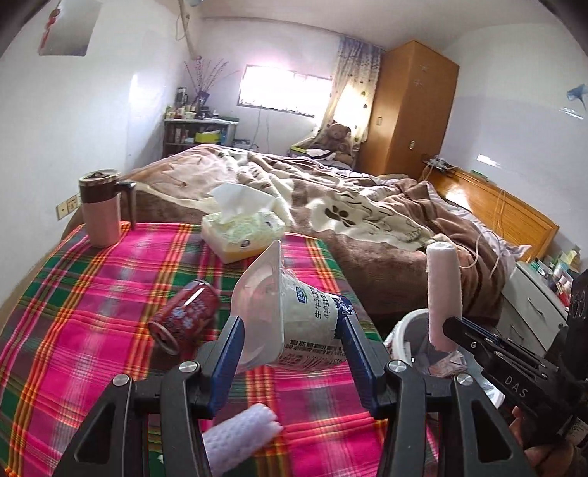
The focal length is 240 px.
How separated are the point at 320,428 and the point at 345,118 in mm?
2780

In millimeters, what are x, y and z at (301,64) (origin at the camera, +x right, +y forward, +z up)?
(81, 2186, 1982)

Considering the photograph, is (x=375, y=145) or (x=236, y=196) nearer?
(x=236, y=196)

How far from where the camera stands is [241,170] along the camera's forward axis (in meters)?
1.148

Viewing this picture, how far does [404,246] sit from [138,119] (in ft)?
6.901

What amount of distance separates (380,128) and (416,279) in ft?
6.484

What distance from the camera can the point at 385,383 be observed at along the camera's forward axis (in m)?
0.068

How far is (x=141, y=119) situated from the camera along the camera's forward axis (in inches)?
60.70

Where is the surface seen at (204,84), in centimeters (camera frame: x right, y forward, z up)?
(-99.9, 217.6, 177.4)

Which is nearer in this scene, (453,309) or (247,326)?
(247,326)

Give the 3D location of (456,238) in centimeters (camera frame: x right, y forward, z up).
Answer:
(78.0, 95.7, 1.8)

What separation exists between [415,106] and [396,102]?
18.6cm

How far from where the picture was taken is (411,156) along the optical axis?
76.31 inches

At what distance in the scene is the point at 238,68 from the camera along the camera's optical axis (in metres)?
2.143

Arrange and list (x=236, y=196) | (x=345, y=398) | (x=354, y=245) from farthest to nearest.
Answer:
(x=354, y=245)
(x=236, y=196)
(x=345, y=398)

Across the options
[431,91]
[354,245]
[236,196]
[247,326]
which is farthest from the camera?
[431,91]

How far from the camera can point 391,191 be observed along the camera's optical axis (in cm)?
146.9

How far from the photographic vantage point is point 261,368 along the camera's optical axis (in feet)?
0.774

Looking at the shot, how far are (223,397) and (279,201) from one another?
766mm

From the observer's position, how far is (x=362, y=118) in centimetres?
239.1

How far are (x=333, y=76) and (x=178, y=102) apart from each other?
66.55 inches

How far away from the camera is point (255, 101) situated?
7.768ft

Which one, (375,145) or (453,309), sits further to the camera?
(375,145)
